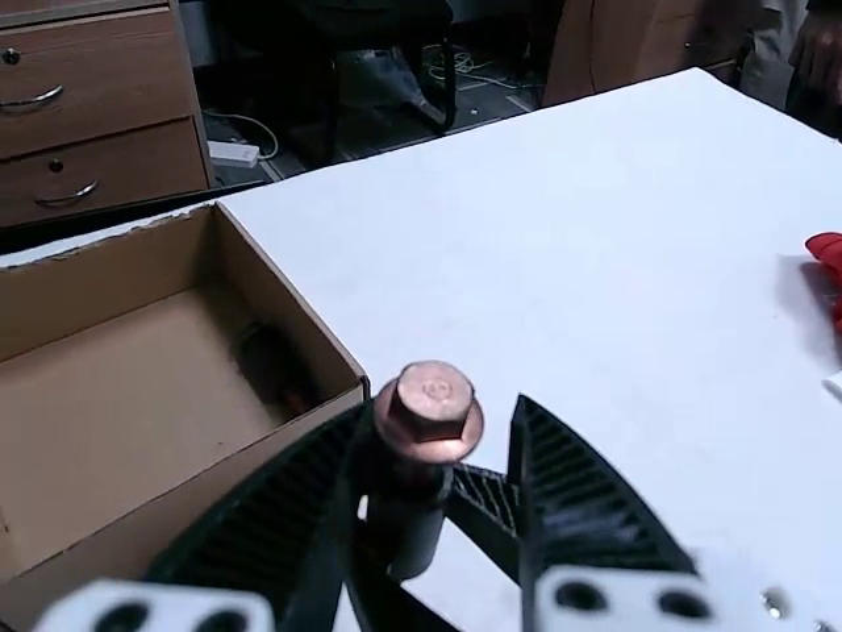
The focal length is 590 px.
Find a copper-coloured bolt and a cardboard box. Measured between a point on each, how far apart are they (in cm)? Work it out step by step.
Copper-coloured bolt: pixel (428, 414), depth ≈ 10.6 cm
Cardboard box: pixel (133, 415), depth ≈ 27.8 cm
Offset across the image ≈ 13.5 cm
Depth offset = 27.8 − 10.6 = 17.2 cm
Distance = √(offset across the image² + depth offset²) = √(13.5² + 17.2²) = 21.9 cm
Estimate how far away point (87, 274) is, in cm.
29.3
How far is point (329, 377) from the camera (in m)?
0.262
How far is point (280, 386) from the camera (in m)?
0.285
